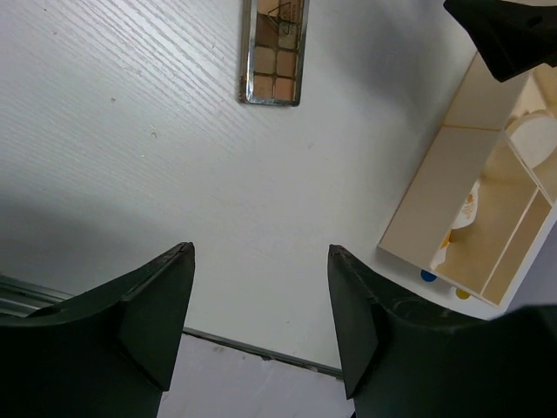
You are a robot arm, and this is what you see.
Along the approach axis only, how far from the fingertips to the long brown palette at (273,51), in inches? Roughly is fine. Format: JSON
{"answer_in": 7}

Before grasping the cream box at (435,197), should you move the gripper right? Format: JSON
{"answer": true}

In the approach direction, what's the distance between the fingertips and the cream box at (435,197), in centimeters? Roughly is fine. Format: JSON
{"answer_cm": 17}

